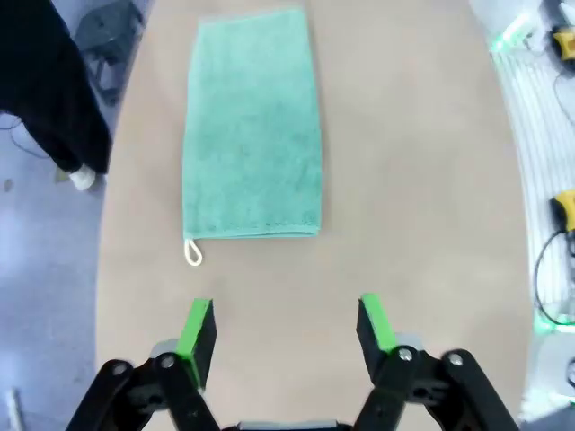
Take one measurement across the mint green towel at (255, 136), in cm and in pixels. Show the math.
Actual size ~ 17.8 cm
Edges: (184, 136), (320, 136)
Size in pixels = 320 - 184 = 136 px
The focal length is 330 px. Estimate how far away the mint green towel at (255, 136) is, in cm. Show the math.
Depth = focal length * actual size / size in pixels = 330 * 17.8 / 136 = 43.2 cm
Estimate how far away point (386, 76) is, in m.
0.427
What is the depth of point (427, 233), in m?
0.385
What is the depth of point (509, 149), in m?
0.407
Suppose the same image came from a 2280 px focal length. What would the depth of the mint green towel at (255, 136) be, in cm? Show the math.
Depth = focal length * actual size / size in pixels = 2280 * 17.8 / 136 = 298.4 cm
